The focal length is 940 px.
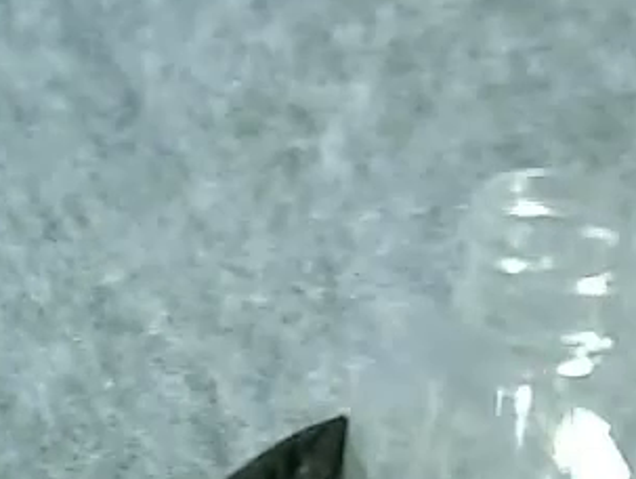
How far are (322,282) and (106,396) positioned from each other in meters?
0.044

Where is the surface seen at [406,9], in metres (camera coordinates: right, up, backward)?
(0.015, 0.039, -0.162)

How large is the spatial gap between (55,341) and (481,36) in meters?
0.092

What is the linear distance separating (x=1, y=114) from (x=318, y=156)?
0.171 ft

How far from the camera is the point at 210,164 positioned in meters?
0.169

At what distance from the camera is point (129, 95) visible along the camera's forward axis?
167 millimetres

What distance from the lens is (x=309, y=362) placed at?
0.177 meters

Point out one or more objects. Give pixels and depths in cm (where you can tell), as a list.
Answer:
- grey carpet (89, 85): 16.7 cm
- open-necked bottle (538, 379)

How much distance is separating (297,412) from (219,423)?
0.014 meters

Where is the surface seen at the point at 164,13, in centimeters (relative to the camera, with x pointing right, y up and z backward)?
(-2.5, 3.7, -16.4)

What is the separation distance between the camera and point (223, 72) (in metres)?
0.166

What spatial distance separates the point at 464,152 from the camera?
168 mm

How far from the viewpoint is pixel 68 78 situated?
0.548 feet

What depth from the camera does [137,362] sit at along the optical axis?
177 mm

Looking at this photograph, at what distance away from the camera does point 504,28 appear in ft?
0.533
